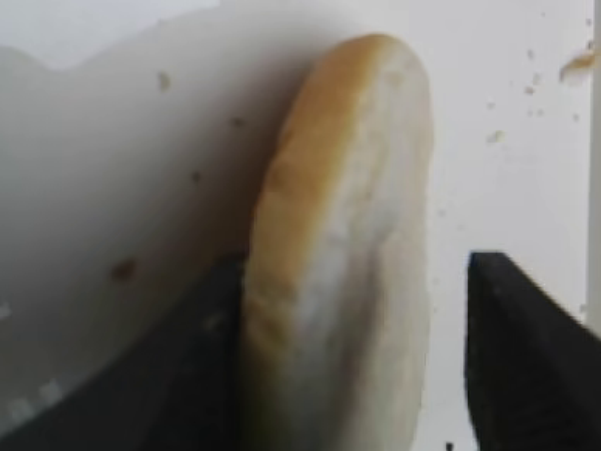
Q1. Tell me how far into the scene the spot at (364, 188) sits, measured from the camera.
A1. About 0.112 metres.

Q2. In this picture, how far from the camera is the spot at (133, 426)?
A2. About 0.074 metres.

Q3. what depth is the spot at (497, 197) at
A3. About 0.198 metres.

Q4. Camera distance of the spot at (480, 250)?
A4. About 0.201 metres.

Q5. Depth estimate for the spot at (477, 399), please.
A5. About 0.114 metres.

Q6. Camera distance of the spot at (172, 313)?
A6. About 0.099 metres.

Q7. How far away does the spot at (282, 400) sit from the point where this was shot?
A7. About 0.107 metres.

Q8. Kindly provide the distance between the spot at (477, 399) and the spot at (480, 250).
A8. About 0.091 metres.

